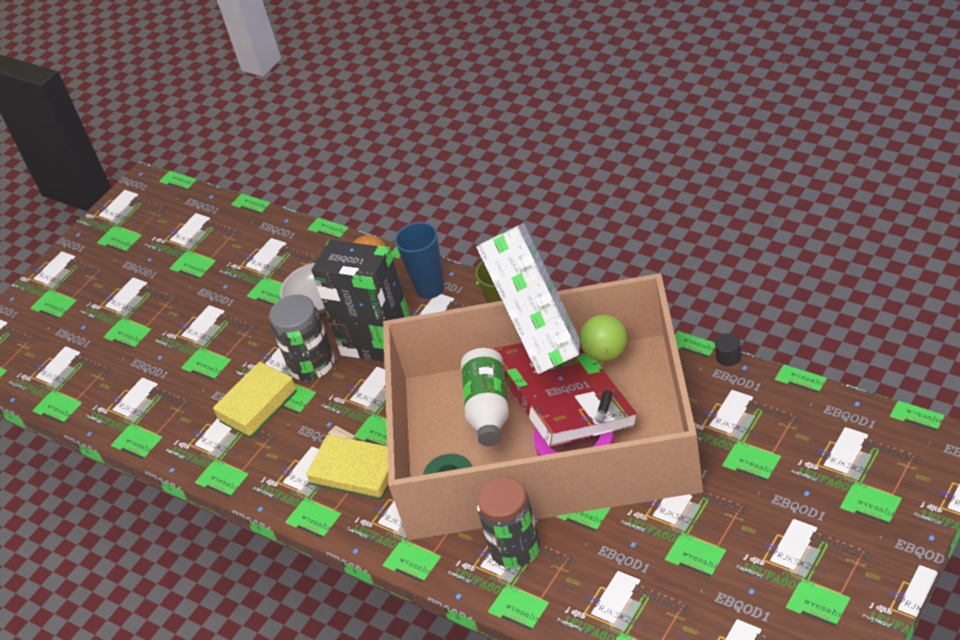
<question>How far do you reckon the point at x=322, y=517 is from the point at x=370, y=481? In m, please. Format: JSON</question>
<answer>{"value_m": 0.08}</answer>
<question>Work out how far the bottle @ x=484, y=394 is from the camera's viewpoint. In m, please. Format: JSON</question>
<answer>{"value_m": 2.04}</answer>
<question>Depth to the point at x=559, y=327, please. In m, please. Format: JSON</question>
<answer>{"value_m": 1.94}</answer>
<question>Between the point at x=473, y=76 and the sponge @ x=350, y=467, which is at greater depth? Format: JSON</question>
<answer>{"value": "point at x=473, y=76"}</answer>
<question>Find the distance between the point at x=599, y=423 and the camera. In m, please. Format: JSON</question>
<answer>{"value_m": 2.04}</answer>
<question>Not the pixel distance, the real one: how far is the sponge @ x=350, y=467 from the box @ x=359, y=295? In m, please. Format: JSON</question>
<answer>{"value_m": 0.25}</answer>
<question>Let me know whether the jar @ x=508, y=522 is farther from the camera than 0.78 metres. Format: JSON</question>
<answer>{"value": true}</answer>
